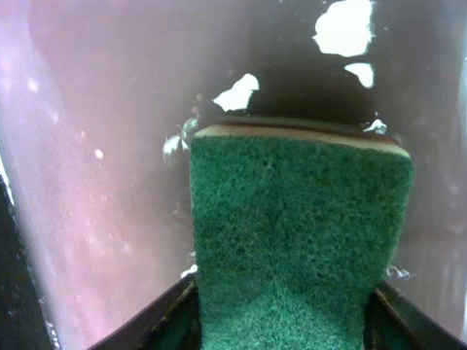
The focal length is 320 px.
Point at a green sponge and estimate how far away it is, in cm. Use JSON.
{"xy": [300, 190], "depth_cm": 7.3}
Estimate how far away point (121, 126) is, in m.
0.106
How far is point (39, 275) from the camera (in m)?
0.123
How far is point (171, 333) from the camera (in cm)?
6.9
